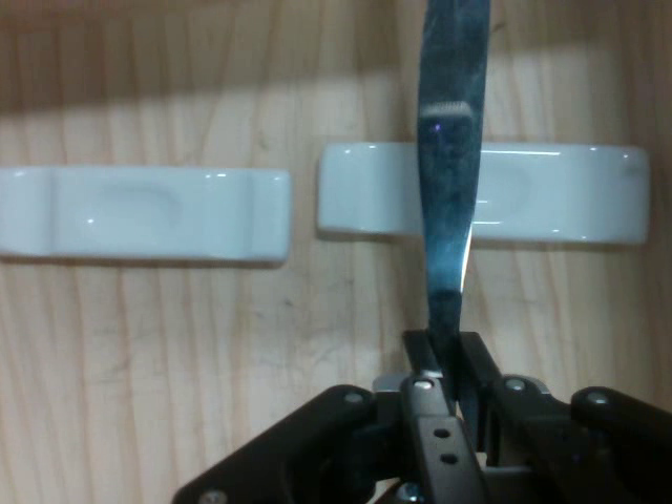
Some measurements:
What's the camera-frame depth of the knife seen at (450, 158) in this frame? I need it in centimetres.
around 17.5 cm
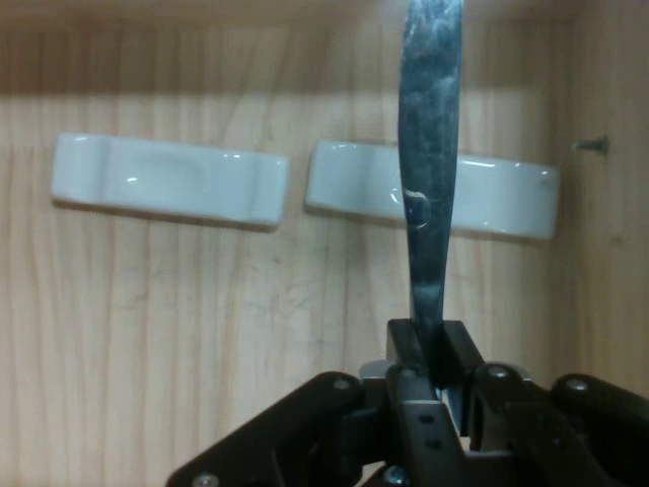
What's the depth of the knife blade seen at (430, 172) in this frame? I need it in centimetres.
around 16.8 cm
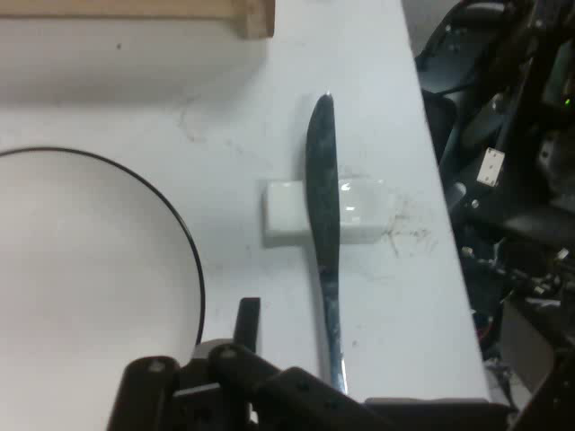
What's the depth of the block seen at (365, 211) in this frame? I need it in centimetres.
around 30.9 cm
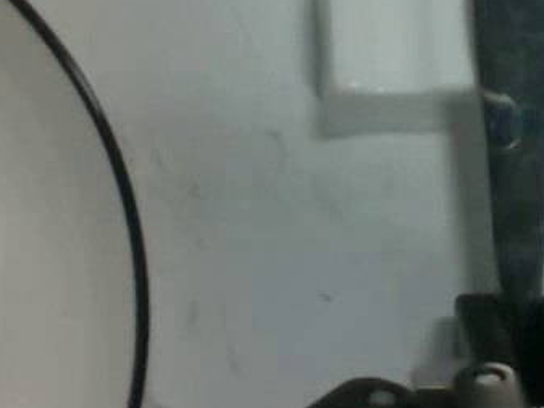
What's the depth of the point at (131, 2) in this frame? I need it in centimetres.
around 20.9 cm
